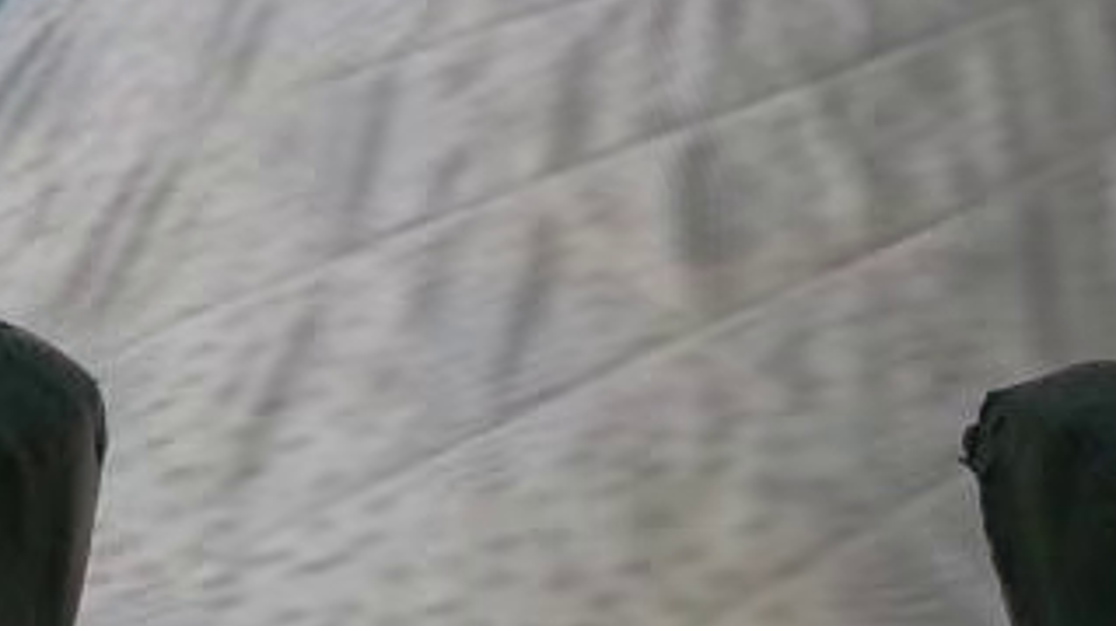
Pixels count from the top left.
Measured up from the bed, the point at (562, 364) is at 0.00 meters.
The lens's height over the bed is 0.39 meters.
